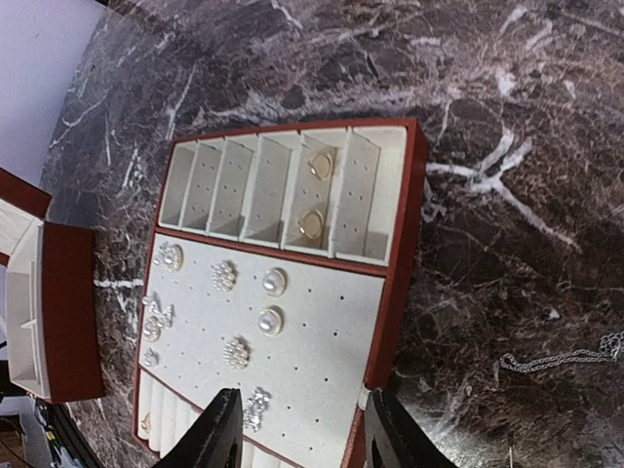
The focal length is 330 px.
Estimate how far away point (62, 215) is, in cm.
37.7
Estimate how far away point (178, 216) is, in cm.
18.8
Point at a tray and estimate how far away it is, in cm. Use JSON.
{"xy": [398, 264], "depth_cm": 11.6}
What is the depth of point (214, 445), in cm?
6.6
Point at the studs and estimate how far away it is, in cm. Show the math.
Location: (235, 351)
Endpoints: (237, 336), (237, 369)
Size in the image = 369 - 336 = 33 px
Physical size ≈ 1.5 cm
Distance from the camera = focal length × physical size / size in the image = 330 × 1.5 / 33 = 15.0 cm
